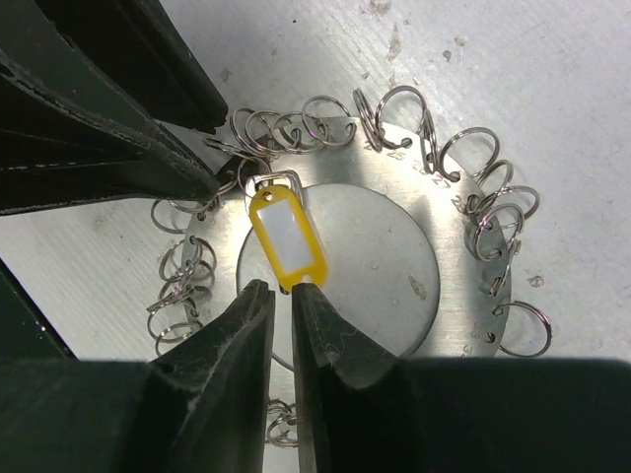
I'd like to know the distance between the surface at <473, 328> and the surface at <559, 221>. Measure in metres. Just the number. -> 0.053
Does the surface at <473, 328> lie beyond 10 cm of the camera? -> yes
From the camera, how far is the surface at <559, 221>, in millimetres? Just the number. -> 168
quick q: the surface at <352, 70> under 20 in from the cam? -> yes
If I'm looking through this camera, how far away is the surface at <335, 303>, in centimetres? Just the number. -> 18.6
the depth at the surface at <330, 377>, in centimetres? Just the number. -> 6.6
